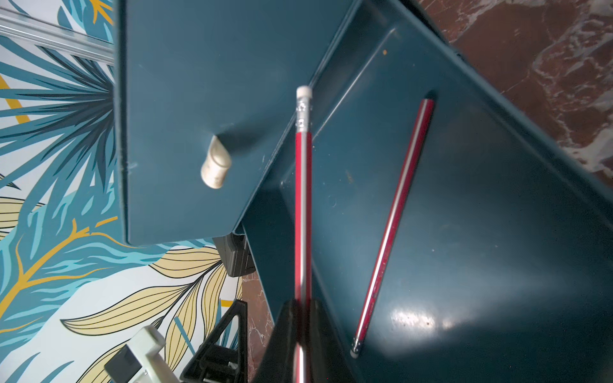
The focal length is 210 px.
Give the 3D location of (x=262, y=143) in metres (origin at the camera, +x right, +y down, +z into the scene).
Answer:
(-0.022, -0.024, 0.123)

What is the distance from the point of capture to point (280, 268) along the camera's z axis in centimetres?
19.6

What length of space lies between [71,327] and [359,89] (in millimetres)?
650

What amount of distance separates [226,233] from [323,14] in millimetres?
158

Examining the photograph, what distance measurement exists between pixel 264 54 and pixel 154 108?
0.164ft

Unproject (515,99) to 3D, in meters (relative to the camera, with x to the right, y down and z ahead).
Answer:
(0.159, -0.062, 0.159)

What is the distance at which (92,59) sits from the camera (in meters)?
0.480

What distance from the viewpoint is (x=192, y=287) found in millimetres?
559

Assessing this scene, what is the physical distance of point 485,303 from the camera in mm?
114

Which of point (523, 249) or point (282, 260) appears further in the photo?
point (282, 260)

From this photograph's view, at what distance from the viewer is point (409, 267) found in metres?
0.144

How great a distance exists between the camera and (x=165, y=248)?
532mm

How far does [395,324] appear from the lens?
0.501ft

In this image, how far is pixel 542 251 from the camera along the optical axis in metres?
0.098

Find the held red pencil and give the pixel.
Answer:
(303, 199)

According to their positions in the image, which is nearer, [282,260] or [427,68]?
[427,68]

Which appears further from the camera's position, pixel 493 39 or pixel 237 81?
pixel 493 39

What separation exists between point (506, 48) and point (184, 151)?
0.237 m
